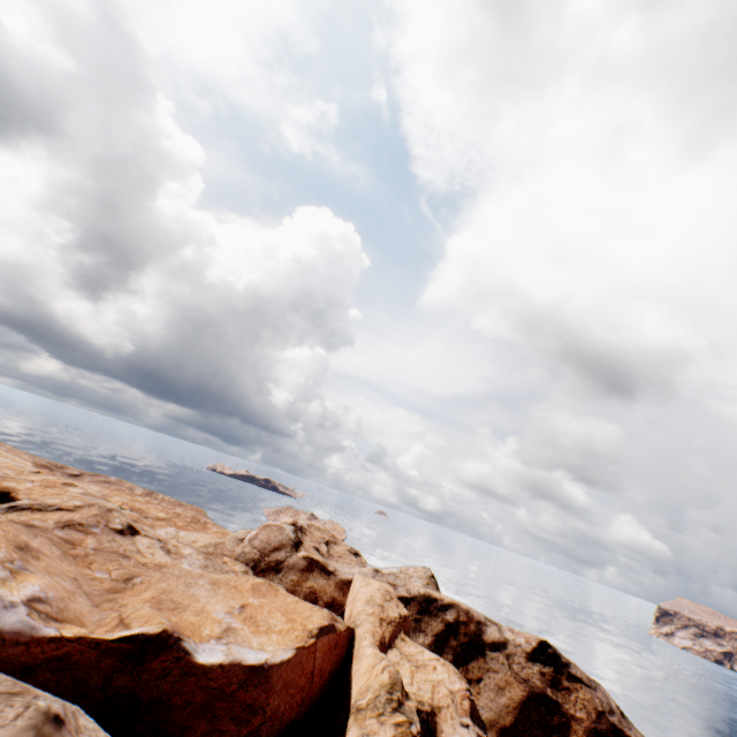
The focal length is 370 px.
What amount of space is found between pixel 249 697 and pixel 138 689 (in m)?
5.32

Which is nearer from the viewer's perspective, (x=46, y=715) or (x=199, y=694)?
(x=46, y=715)

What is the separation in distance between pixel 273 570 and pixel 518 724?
2707 cm

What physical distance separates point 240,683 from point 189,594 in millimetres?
8131

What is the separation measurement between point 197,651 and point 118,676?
324 centimetres

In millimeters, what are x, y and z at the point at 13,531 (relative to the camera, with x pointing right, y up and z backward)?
(-17760, -8146, -18422)

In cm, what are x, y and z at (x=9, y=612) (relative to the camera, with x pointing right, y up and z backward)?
(-1407, -955, -1445)

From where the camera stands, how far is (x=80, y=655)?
603 inches

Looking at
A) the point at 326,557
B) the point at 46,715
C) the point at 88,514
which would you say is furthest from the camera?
the point at 326,557

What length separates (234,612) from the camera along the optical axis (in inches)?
923

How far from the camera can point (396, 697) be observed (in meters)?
22.7

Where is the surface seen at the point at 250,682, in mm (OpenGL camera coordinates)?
(-6016, -15993, -18781)

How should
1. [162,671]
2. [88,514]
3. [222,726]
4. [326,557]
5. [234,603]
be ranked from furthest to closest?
1. [326,557]
2. [88,514]
3. [234,603]
4. [222,726]
5. [162,671]

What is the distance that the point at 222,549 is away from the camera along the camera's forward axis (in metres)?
42.5

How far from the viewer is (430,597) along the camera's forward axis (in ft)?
131

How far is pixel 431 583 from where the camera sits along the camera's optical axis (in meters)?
44.3

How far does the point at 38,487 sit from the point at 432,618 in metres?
37.5

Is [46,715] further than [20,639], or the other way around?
[20,639]

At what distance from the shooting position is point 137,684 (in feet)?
55.6

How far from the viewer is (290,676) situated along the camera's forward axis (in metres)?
21.1

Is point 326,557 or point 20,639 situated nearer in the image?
point 20,639

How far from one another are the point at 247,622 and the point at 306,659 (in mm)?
4290

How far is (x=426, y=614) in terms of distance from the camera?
128ft
